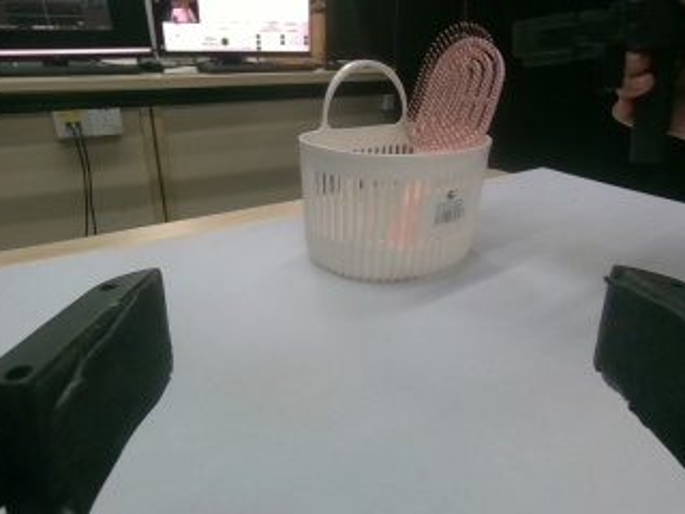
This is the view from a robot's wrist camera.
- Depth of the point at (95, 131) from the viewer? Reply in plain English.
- 1.285 m.
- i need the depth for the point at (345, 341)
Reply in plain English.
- Around 0.289 m.
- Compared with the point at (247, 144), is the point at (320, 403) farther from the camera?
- No.
